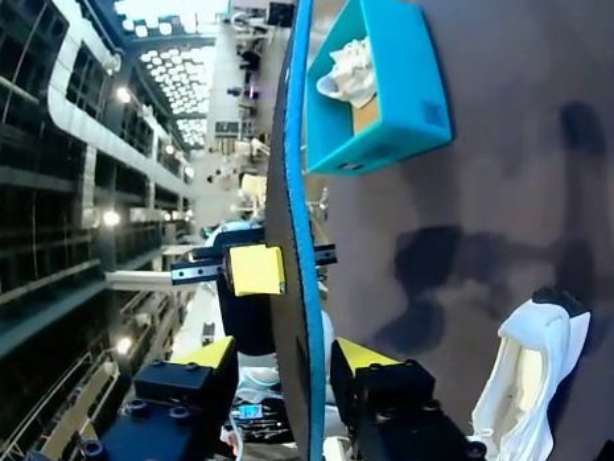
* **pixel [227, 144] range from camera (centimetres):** 665
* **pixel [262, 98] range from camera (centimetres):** 643
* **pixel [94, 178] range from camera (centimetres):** 467
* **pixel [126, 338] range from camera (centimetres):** 533
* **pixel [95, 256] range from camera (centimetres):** 510
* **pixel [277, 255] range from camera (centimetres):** 13
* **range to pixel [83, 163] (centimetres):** 426
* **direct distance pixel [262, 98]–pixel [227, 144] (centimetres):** 148
